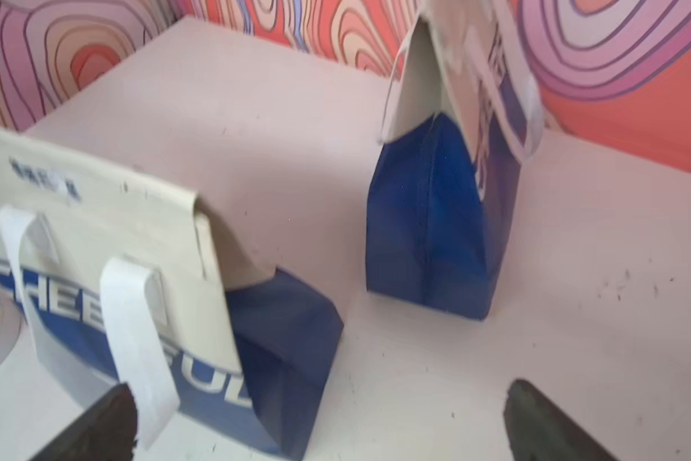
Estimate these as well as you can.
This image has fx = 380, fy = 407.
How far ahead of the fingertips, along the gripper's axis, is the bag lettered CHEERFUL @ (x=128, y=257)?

8.0 cm from the fingertips.

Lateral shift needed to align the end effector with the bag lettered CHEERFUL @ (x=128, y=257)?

For the bag lettered CHEERFUL @ (x=128, y=257): 9.2 cm to the left.

